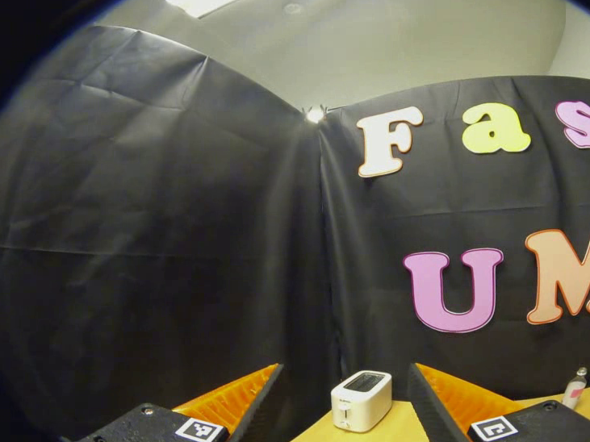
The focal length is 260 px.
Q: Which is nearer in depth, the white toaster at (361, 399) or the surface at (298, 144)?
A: That would be the white toaster at (361, 399).
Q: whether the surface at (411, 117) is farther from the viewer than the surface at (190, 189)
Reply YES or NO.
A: YES
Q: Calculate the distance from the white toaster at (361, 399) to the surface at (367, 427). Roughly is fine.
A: roughly 129 mm
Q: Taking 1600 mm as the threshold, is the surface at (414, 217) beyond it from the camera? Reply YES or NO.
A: NO
